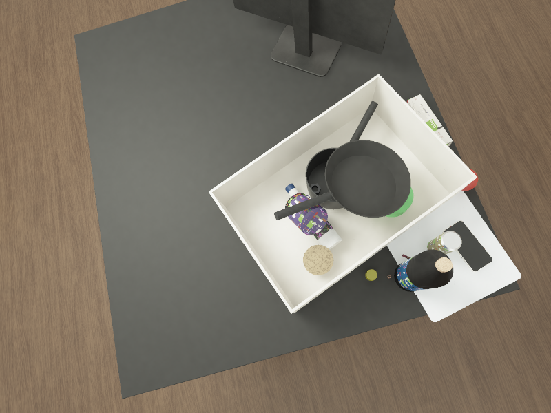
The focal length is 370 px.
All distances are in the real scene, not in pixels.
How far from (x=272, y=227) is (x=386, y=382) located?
1.17m

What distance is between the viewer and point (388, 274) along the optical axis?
3.561ft

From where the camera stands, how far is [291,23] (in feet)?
4.00

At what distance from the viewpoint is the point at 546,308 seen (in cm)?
181.7

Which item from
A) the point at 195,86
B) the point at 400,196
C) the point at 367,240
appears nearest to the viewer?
the point at 400,196

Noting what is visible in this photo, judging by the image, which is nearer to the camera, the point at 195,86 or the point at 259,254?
the point at 259,254

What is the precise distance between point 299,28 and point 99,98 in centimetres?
77.1

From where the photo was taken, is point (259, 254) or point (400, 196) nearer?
point (400, 196)

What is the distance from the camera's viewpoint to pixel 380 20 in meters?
1.05

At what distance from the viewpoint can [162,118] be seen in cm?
131.4

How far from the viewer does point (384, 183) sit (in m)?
1.06

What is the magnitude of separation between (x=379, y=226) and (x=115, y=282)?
2.777 feet

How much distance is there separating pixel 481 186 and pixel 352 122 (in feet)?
3.87

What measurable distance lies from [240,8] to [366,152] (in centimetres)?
67.7

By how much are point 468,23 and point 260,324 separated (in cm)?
227.2

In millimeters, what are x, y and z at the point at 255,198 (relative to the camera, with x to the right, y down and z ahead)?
(-63, -26, 1191)

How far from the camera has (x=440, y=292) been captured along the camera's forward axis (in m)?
1.06

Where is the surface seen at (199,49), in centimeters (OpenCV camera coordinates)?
(-28.4, -58.4, 137.4)

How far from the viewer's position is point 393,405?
177.8 centimetres

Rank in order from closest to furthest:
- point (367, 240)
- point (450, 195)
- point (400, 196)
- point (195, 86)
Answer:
point (450, 195) → point (400, 196) → point (367, 240) → point (195, 86)

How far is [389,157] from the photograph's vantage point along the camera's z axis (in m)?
1.06

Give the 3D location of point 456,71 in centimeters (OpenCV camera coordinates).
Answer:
(108.5, -80.9, 220.5)
